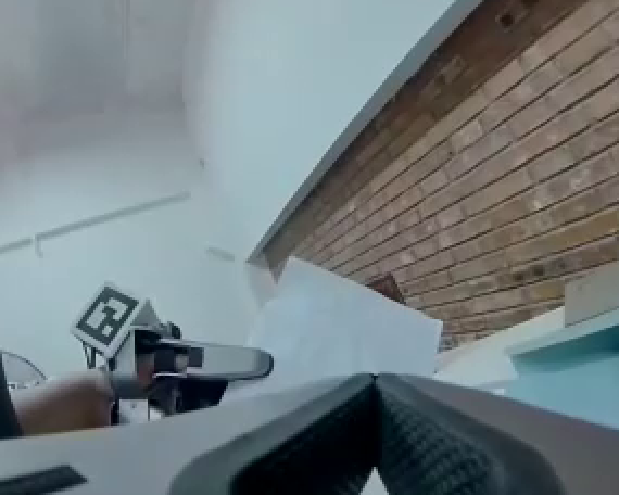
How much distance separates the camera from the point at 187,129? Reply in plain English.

By my estimate, the point at 187,129 is 107.6in from the camera.

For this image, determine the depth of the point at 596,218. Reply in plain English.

The point at 596,218 has a depth from the camera of 21.1in.

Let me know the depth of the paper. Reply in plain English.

From the viewpoint of this photo, the paper is 12.8in away.

